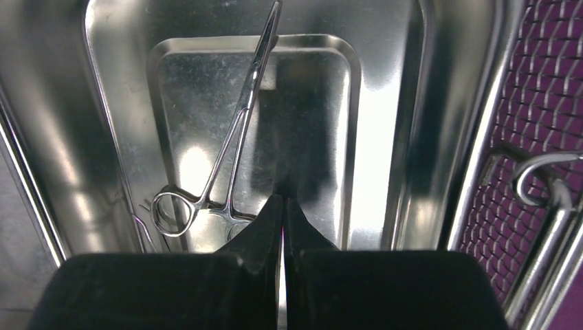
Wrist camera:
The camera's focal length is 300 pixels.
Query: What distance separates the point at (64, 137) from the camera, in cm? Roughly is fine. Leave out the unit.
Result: 12
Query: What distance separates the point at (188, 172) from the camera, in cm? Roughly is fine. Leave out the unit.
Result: 15
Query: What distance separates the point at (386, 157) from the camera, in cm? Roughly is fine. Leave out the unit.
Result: 14
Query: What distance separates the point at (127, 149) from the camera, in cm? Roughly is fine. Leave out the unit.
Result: 15
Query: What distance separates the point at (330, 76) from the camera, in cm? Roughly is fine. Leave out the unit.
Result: 13
